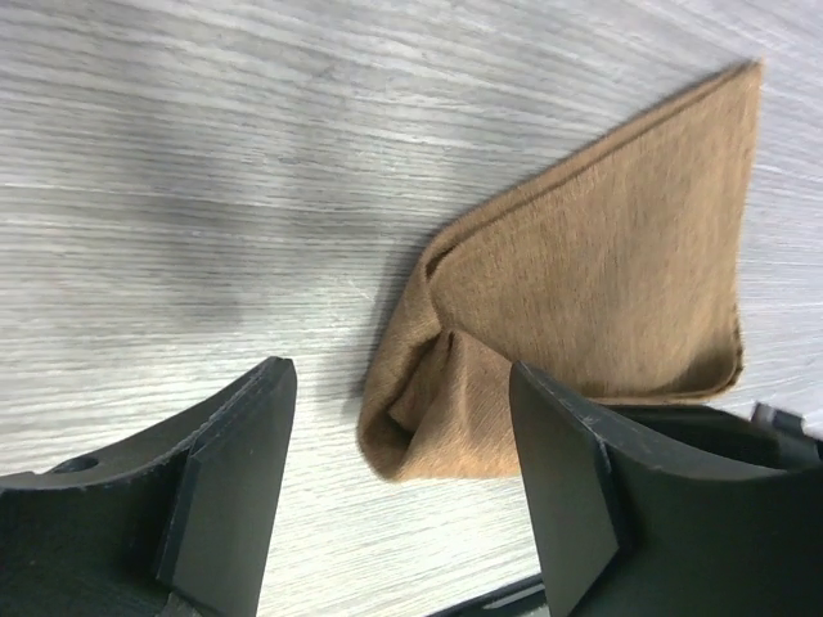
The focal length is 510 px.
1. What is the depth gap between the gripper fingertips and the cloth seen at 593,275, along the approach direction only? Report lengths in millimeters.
84
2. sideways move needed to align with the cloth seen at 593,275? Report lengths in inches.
right by 3.5
